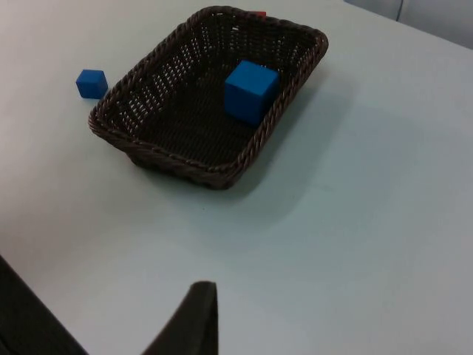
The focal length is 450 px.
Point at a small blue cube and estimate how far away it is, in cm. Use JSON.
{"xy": [91, 83], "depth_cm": 59.8}
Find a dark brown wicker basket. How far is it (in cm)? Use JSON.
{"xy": [178, 165], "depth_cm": 45.0}
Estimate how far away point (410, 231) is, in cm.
46.3
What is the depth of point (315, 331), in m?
0.395
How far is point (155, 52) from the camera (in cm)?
56.1
